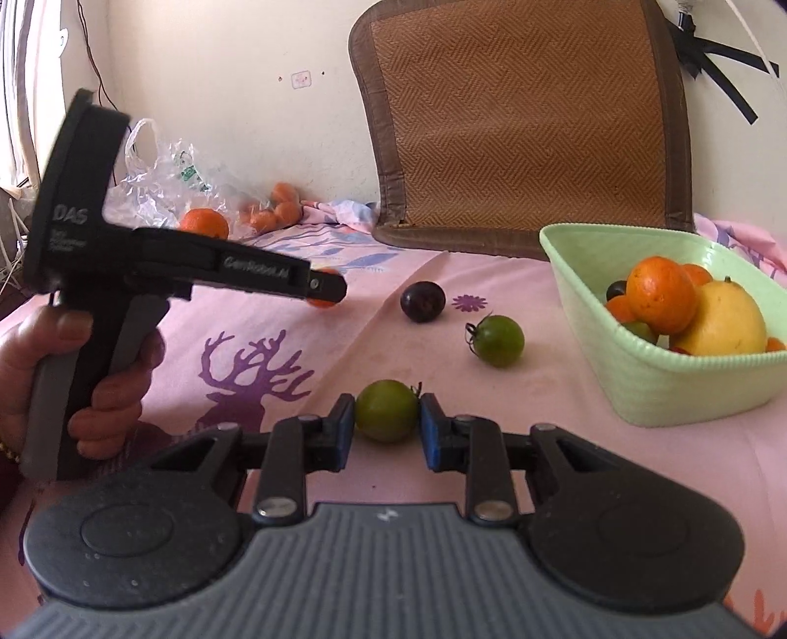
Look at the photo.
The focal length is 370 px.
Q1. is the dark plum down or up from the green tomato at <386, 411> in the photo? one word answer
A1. Up

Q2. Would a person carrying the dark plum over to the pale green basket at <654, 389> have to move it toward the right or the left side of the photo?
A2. Right

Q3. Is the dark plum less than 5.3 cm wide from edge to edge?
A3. Yes

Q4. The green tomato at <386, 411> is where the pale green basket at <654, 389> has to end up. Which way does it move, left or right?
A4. Left

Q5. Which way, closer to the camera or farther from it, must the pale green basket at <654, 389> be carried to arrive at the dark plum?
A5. Farther

